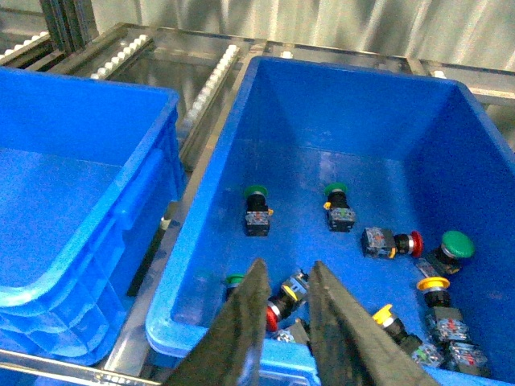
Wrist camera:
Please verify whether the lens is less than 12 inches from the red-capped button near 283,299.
no

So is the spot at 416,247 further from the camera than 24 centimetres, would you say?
yes

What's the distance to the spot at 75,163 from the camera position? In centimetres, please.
57.1 centimetres from the camera.

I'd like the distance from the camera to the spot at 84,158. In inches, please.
It's about 22.6 inches away.

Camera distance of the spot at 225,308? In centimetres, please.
Around 7.4 centimetres.

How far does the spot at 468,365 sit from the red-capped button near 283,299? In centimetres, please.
Somewhere around 20.0 centimetres.

